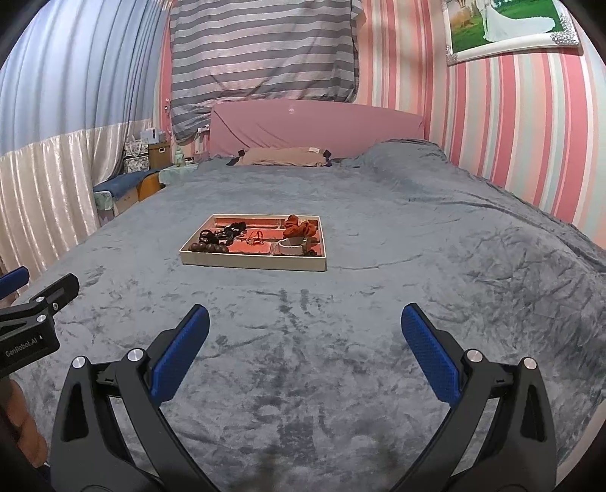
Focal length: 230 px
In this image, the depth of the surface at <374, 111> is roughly 72.0 in.
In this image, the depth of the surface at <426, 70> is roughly 63.2 in.
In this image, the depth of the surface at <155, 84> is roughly 66.6 in.
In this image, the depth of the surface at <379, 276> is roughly 19.1 in.
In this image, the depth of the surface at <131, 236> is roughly 23.5 in.
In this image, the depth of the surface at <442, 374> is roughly 2.6 in.
